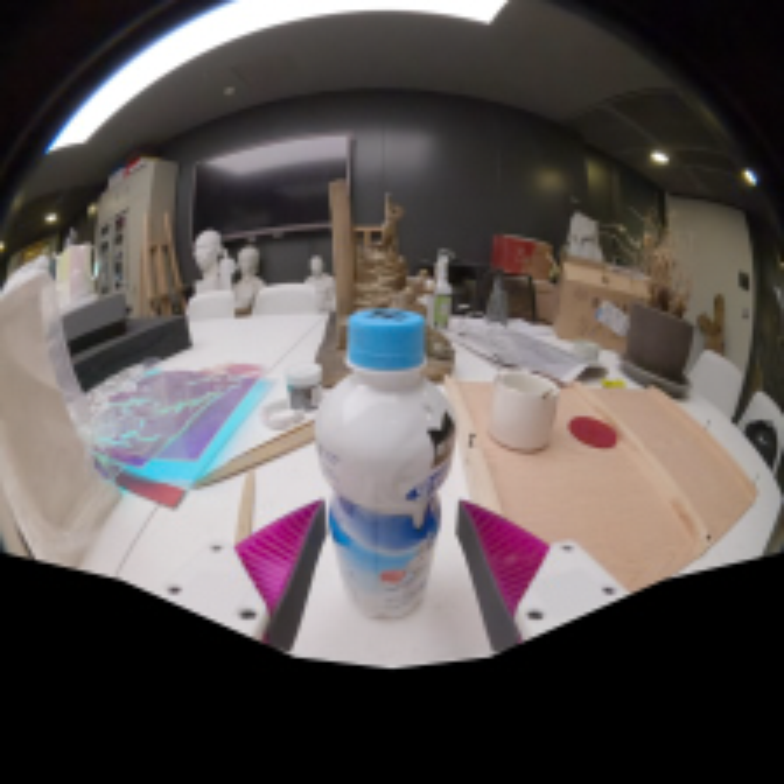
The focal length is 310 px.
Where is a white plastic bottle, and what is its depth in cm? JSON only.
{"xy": [383, 474], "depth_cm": 10.0}
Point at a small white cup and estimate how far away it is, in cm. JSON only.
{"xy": [523, 411], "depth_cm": 34.9}
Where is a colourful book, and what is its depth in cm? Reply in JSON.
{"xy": [183, 421], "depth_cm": 35.0}
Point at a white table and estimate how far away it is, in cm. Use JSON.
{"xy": [183, 523], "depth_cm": 23.2}
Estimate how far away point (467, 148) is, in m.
1.970
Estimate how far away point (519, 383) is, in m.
0.412
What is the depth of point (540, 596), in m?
0.067
